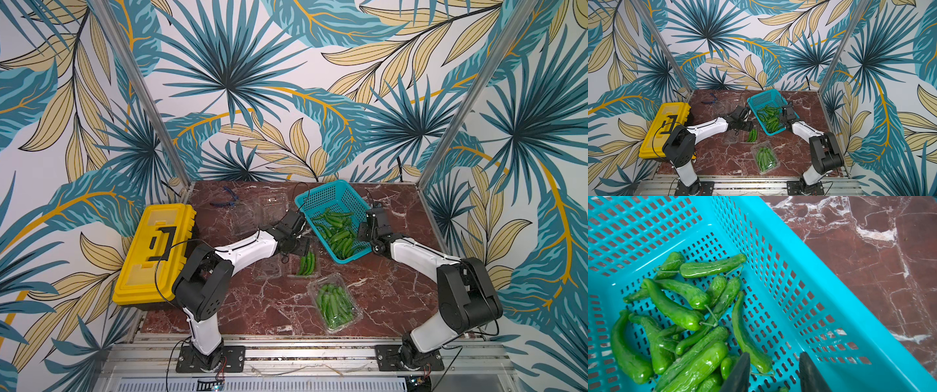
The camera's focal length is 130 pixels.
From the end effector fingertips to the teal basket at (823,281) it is 2.4 inches.
